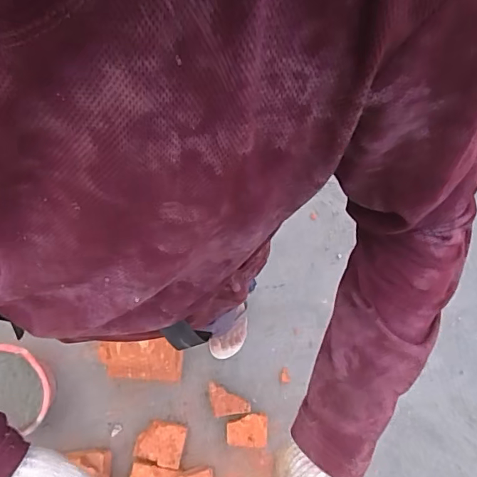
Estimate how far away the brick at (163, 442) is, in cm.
122.5
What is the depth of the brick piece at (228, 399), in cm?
124.4
